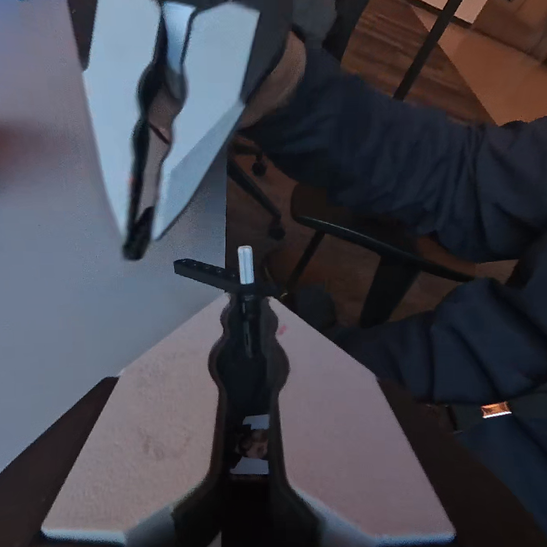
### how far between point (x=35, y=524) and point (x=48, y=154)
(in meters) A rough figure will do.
about 0.25 m

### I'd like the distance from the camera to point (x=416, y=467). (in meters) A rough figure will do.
about 0.07 m

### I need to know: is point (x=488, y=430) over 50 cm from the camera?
no

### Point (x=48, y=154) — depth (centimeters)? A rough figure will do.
about 26 cm

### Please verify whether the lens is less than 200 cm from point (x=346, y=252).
yes

